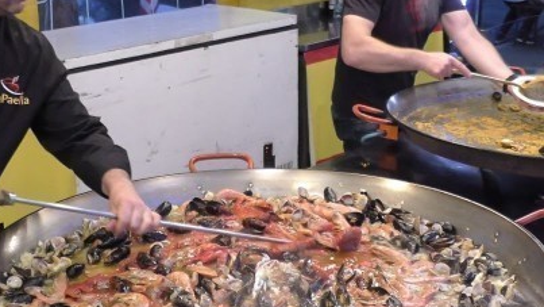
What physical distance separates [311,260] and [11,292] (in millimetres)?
666

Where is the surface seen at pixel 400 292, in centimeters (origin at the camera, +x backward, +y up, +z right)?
(-182, -30, 28)

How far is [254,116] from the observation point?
14.0 ft

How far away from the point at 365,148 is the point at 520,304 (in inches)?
48.4

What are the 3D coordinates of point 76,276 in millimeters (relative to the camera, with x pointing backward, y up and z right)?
(-1902, -276, -439)

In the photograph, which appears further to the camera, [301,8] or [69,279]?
[301,8]

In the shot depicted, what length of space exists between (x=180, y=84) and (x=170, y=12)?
788 mm

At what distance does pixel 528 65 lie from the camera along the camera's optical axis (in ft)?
14.7

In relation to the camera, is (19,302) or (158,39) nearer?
(19,302)

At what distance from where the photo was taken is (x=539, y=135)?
2.77 metres

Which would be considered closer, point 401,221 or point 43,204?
point 43,204

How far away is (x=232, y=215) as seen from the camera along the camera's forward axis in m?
2.13

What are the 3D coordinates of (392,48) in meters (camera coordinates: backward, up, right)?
(-3.20, 0.40, 0.46)

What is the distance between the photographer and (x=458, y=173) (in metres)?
2.71

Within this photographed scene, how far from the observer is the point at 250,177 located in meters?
2.29

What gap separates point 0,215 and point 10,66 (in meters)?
1.25

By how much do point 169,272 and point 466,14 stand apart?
2.32 metres

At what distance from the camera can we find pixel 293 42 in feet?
14.3

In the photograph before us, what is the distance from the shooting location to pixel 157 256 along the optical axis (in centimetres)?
199

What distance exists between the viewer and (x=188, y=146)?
400 cm

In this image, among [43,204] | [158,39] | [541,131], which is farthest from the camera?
[158,39]

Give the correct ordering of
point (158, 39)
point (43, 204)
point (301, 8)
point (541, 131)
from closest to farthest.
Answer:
point (43, 204) < point (541, 131) < point (158, 39) < point (301, 8)

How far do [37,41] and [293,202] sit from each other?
0.83 meters
